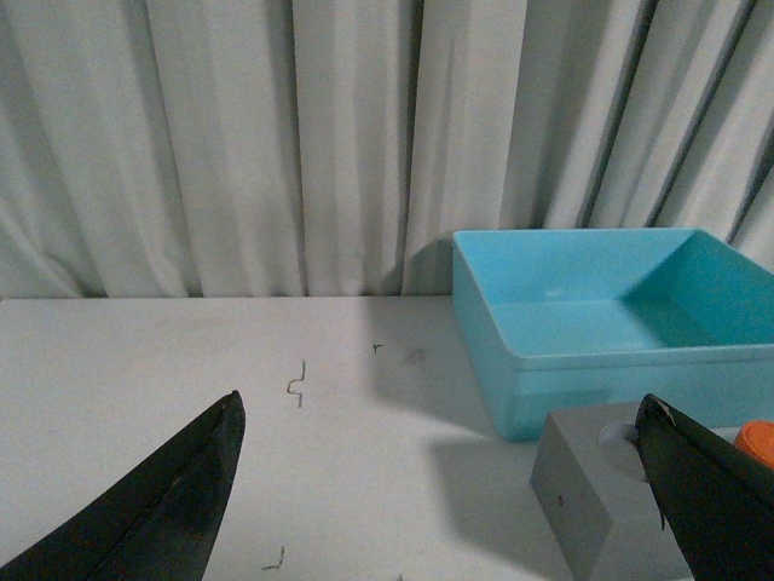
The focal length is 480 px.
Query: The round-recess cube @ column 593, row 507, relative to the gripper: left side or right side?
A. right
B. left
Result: A
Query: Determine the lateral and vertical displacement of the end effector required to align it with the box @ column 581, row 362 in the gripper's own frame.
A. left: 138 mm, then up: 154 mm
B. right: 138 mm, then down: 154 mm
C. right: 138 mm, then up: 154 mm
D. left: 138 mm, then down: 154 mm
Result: B
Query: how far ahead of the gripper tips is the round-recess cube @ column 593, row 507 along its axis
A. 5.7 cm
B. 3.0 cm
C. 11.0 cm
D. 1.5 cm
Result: C
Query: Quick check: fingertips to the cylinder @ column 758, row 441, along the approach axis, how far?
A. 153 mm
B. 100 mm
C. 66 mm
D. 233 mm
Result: A
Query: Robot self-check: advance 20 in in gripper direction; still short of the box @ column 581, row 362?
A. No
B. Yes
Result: A
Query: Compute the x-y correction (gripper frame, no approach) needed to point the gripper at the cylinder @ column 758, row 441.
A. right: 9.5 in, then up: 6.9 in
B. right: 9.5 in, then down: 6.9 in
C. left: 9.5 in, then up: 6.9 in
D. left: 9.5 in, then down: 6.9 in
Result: B
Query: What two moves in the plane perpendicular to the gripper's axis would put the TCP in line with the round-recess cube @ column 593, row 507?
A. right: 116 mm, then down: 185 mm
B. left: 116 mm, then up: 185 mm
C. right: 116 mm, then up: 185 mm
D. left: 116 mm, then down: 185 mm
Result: A
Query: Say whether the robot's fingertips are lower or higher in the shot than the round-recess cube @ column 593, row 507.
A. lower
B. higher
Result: B
